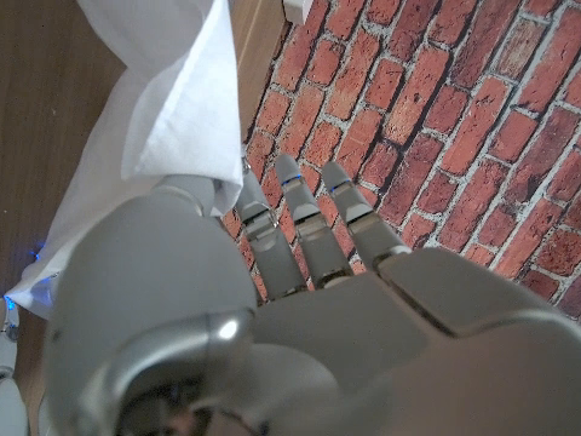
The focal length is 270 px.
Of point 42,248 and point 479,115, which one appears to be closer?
point 42,248

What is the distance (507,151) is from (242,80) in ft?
1.85

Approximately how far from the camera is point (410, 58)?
62.4 cm

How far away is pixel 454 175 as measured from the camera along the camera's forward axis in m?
0.65

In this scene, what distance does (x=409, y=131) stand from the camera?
64.2 centimetres

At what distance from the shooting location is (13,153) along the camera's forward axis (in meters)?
0.17

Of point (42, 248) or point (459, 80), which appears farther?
point (459, 80)

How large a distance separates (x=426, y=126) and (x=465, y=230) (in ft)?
0.75

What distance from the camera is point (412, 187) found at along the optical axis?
25.82 inches

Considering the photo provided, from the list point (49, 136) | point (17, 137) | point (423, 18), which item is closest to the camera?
point (17, 137)

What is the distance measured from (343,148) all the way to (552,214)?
1.452 ft

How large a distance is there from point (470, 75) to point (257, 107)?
44.8 centimetres

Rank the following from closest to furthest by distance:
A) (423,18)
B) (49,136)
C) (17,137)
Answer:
(17,137)
(49,136)
(423,18)

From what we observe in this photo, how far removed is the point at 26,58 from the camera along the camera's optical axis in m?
0.16

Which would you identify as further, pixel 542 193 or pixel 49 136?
pixel 542 193

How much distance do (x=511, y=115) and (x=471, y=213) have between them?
0.19 metres

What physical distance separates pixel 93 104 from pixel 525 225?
803 mm

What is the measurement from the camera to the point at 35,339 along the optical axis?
249 millimetres

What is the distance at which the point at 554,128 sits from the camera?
0.63 meters

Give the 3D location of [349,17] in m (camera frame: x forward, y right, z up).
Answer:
(0.621, 0.121, 0.399)

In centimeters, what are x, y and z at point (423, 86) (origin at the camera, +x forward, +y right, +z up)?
(62.9, 27.4, 25.6)

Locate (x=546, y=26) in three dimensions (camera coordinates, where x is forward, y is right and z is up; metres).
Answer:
(0.608, 0.483, 0.338)

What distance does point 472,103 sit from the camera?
0.63 metres
